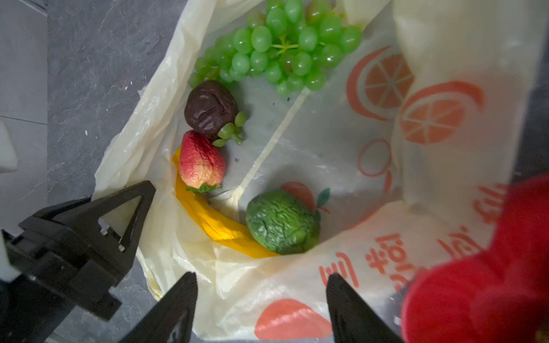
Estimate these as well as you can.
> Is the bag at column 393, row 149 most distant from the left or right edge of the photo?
left
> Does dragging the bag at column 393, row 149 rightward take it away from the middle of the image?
yes
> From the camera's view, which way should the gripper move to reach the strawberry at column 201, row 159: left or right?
left
